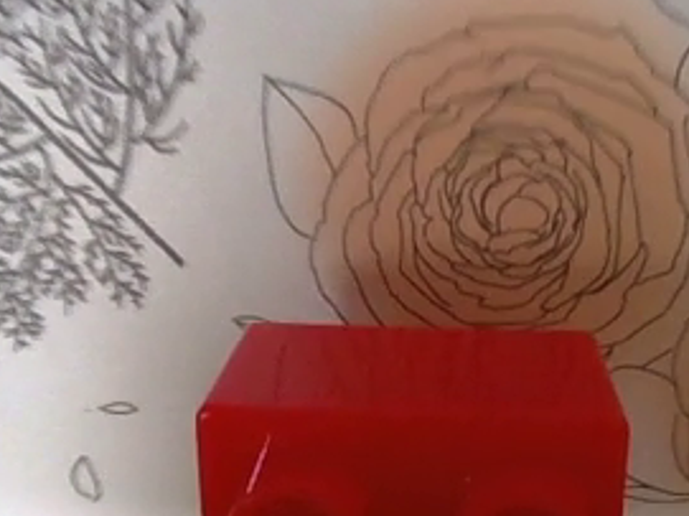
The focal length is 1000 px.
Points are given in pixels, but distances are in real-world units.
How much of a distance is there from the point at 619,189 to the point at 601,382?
0.02 m

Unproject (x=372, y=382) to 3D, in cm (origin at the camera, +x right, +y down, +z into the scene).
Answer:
(0.2, 1.0, 8.1)

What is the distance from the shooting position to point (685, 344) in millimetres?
101

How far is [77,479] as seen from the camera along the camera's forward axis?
0.11 m

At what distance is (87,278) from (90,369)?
10 mm

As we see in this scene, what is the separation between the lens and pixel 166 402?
10.8cm

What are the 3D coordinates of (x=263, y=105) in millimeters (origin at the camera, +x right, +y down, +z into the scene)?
(-8, -15, 98)

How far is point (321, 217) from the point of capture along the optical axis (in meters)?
0.10

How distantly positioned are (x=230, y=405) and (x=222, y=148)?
0.03m

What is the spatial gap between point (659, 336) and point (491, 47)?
0.03 m

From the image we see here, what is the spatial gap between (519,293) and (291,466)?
0.116 feet

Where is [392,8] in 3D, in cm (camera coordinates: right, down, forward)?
(0.5, -2.3, 9.4)

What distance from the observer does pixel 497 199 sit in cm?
9.8

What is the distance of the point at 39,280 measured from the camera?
105 mm

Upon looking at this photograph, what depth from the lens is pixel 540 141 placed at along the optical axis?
9.6 centimetres

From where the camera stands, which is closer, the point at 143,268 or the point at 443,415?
the point at 443,415

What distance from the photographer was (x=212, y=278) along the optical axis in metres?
0.10

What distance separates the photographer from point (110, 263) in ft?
0.34

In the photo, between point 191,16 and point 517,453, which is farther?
point 191,16
